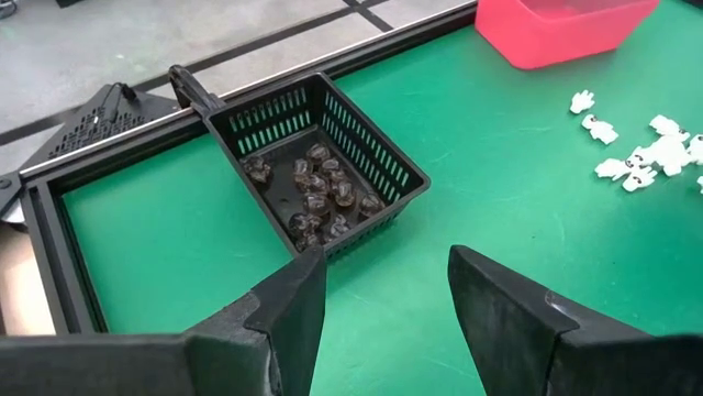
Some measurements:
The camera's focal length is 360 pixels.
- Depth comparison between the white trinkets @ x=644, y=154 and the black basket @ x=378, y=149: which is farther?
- The white trinkets
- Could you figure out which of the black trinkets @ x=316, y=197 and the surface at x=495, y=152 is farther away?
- The surface at x=495, y=152
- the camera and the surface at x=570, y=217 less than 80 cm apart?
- Yes
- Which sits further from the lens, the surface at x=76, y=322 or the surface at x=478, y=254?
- The surface at x=76, y=322
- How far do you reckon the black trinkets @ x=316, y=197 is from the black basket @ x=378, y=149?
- 6.6 cm
